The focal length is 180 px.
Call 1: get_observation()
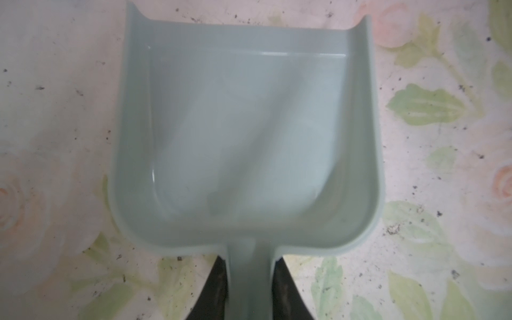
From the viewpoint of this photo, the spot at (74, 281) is 5.2 inches away.
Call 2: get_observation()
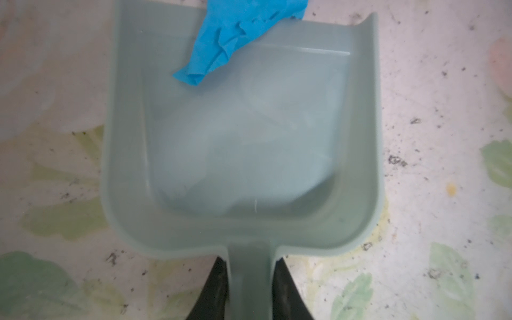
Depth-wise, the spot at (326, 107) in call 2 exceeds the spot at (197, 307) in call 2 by 1.5 inches.
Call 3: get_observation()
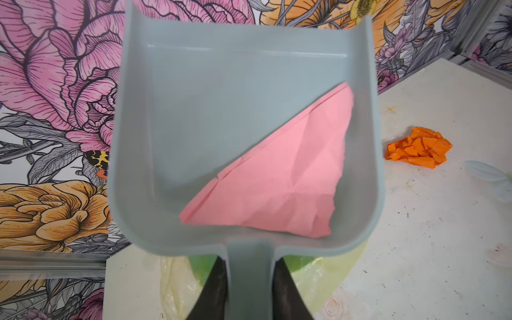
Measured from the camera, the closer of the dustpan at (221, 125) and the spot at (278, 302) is the spot at (278, 302).
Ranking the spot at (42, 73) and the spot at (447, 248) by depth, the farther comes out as the spot at (447, 248).
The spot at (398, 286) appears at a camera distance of 12.4 inches.
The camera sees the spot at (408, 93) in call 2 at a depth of 4.4 inches.
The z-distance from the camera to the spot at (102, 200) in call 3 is 15.6 inches.
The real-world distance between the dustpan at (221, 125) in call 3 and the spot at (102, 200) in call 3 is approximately 17.3 inches.
